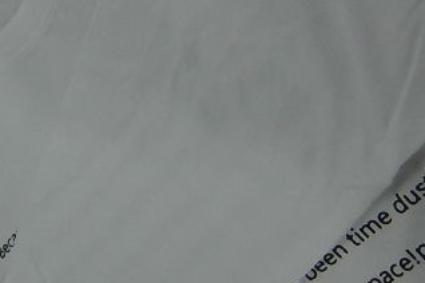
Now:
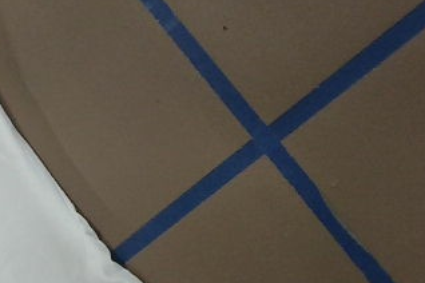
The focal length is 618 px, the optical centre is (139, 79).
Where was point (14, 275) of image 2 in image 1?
out of view
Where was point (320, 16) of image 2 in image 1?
out of view
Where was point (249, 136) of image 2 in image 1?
out of view
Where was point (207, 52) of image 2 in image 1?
out of view
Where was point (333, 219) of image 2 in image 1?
out of view
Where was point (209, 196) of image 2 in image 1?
out of view
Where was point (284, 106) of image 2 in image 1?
out of view
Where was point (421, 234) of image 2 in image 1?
out of view
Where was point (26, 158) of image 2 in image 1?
out of view
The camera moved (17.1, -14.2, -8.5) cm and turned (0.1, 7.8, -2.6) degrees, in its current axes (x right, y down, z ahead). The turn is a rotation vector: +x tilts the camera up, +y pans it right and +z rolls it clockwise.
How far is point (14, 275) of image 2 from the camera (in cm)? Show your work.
In image 1: out of view, so can't triangulate
Estimated depth ≈ 37.7 cm
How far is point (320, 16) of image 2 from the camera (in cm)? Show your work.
In image 1: out of view, so can't triangulate
Estimated depth ≈ 30.0 cm
